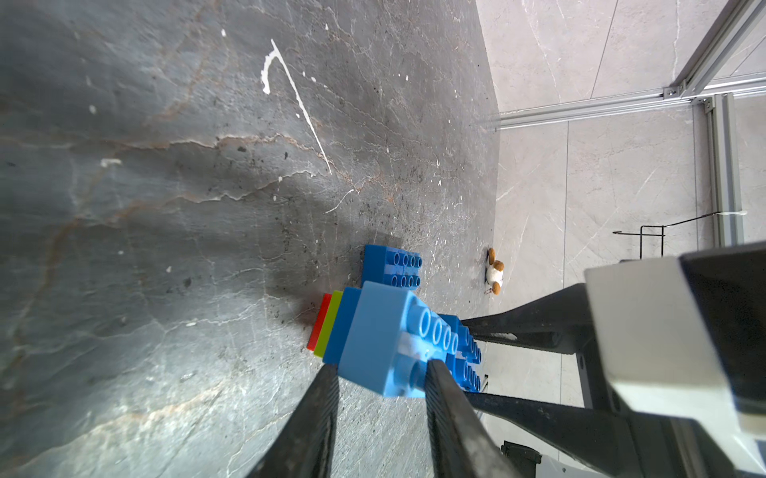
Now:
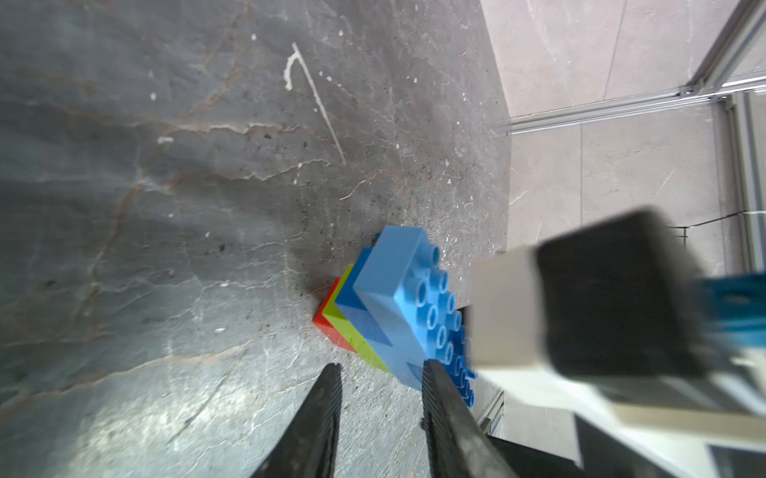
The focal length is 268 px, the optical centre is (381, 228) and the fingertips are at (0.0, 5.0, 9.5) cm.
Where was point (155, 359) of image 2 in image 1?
[105, 422]
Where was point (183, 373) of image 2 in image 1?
[142, 432]
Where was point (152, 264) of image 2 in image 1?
[98, 313]
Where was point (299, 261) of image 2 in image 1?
[280, 286]
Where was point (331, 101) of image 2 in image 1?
[316, 105]
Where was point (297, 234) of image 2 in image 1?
[277, 256]
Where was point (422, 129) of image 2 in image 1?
[413, 130]
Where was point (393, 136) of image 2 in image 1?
[383, 139]
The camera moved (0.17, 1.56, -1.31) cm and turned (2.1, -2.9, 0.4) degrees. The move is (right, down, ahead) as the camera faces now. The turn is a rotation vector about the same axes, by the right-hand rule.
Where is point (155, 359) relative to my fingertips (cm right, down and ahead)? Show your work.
In image 1: (105, 422)
Lens distortion: small
With the camera's turn undone = (105, 422) rotated by (-2.1, 2.9, -0.4) degrees = (126, 429)
Disparity in y = 429 - 359 = 70 px
Pixels from centre = 429 - 228 = 201 px
Depth = (focal length * move down - pixels from centre * move ahead) / disparity = (268 * 1.56 - 201 * (-1.31)) / 70 = (418.08 - (-263.31)) / 70 = 681.39 / 70 = 9.7 cm
Right of the camera: about -8.2 cm
Down from the camera: about 4.5 cm
Offset = (right, down, depth) - fingertips = (-8.2, 4.5, 9.7) - (0.0, 5.0, 9.5) = (-8.2, -0.5, 0.2) cm
Between the fingers? no
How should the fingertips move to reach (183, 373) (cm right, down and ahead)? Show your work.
In image 1: (142, 432)
Lens distortion: small
With the camera's turn undone = (142, 432) rotated by (-2.1, 2.9, -0.4) degrees = (160, 440)
Disparity in y = 440 - 373 = 67 px
Pixels from centre = 440 - 228 = 212 px
Depth = (focal length * move down - pixels from centre * move ahead) / disparity = (268 * 1.56 - 212 * (-1.31)) / 67 = (418.08 - (-277.72)) / 67 = 695.8 / 67 = 10.4 cm
Right of the camera: about -7.7 cm
Down from the camera: about 5.3 cm
Offset = (right, down, depth) - fingertips = (-7.7, 5.3, 10.4) - (0.0, 5.0, 9.5) = (-7.7, 0.3, 0.9) cm
Between the fingers? no
